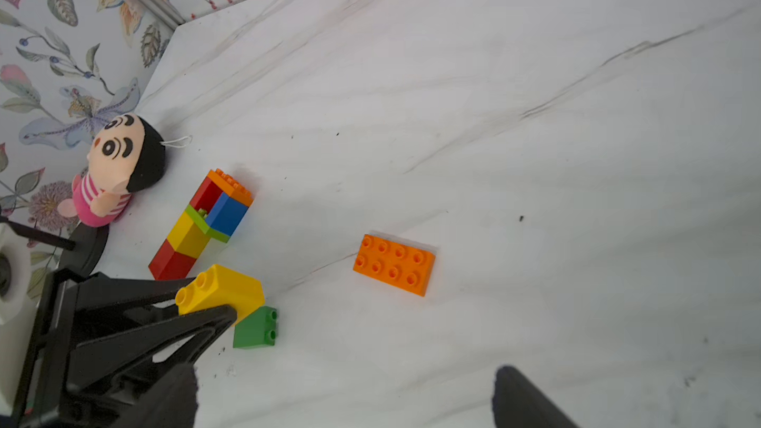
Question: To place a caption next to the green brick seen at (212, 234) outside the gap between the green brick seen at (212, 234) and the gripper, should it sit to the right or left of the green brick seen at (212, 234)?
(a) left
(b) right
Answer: (a)

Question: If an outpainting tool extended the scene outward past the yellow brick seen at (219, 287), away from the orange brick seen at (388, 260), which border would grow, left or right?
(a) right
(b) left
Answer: (b)

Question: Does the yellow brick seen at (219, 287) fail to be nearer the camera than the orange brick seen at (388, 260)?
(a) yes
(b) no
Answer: (b)

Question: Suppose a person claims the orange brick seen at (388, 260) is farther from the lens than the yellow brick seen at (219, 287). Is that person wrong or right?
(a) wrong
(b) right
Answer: (b)

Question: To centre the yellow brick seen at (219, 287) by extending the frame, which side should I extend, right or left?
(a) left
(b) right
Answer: (a)

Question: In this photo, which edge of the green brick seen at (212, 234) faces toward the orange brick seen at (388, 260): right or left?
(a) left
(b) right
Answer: (b)

